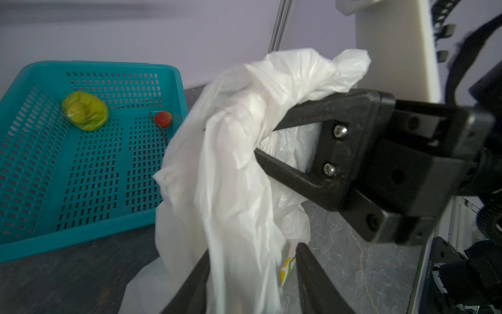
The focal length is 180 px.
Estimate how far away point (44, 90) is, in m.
0.337
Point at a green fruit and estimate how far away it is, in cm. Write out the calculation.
Position in the image: (84, 109)
Edges: (74, 124), (96, 96)
Size in the image = sqrt((96 - 74)^2 + (124 - 96)^2) = 36 px
Real size: about 7.0 cm
Depth = focal length * real size / size in the image = 180 * 7.0 / 36 = 35.0 cm
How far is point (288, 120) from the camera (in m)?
0.095
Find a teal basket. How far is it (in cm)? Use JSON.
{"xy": [81, 191], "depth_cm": 31.3}
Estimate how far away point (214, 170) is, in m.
0.074
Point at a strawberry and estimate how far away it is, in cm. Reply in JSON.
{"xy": [163, 117], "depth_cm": 41.7}
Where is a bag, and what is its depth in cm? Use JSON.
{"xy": [225, 208], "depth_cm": 7.2}
